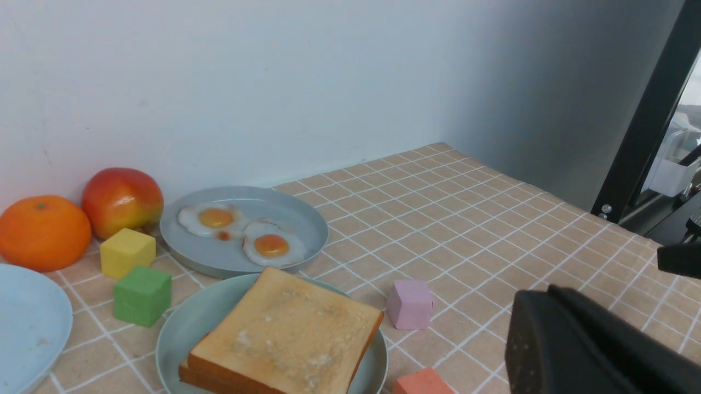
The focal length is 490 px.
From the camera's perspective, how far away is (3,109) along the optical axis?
433 millimetres

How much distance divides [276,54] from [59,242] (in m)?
0.333

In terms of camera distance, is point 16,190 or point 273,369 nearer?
point 273,369

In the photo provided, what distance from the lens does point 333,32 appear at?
68.6cm

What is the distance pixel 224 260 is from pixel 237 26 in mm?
268

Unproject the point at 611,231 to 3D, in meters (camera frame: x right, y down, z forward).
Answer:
(0.419, 0.046, 0.807)

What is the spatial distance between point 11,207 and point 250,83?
0.291 m

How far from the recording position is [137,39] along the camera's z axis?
0.491 m

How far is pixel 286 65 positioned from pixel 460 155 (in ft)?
1.666

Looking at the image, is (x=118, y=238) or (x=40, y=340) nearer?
(x=40, y=340)

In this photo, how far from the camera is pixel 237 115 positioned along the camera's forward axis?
2.048 feet

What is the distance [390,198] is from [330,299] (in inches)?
14.63

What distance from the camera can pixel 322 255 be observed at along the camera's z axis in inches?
22.99

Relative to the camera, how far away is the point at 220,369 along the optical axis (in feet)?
1.137

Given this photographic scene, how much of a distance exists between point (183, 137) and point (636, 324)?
0.566m

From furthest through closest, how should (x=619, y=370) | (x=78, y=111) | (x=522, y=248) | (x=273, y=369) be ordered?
(x=522, y=248) → (x=78, y=111) → (x=273, y=369) → (x=619, y=370)

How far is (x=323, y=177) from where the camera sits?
0.804 metres

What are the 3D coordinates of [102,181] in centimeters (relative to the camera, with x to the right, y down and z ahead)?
(-24.7, -2.1, 48.9)

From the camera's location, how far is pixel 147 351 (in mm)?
401

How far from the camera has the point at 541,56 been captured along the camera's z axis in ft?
4.056

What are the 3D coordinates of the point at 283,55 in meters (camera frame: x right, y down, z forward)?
(-0.090, -0.190, 0.637)

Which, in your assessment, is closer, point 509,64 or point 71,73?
point 71,73

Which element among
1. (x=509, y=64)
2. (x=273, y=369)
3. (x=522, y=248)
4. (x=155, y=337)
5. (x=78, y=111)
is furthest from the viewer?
(x=509, y=64)
